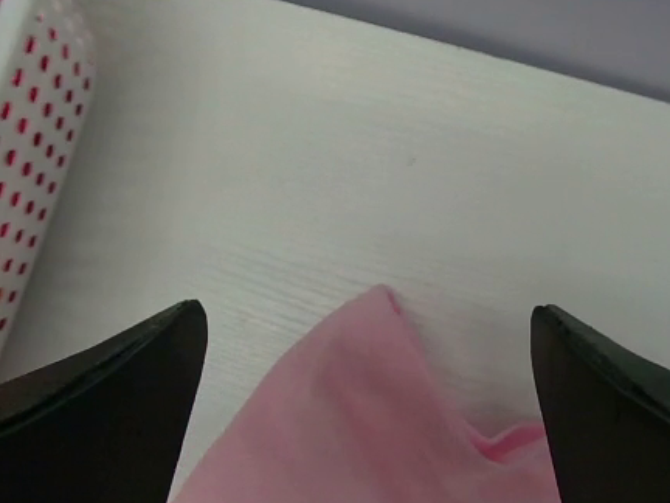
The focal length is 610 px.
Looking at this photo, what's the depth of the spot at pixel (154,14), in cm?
28.3 cm.
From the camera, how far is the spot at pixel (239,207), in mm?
262 mm.
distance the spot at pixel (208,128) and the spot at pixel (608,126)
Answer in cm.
17.1 cm.
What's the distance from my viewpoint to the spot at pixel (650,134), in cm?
24.2 cm.
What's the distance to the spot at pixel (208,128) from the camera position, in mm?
270 mm.
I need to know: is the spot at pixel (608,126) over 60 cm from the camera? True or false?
False.
